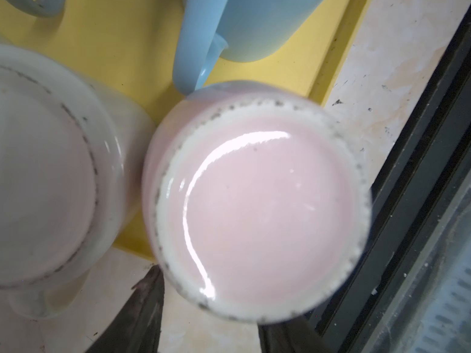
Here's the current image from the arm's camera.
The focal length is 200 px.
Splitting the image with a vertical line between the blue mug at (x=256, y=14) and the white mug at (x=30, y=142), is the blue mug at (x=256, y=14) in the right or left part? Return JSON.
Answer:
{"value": "right"}
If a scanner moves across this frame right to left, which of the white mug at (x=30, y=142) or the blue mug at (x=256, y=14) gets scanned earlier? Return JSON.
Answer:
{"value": "the blue mug"}
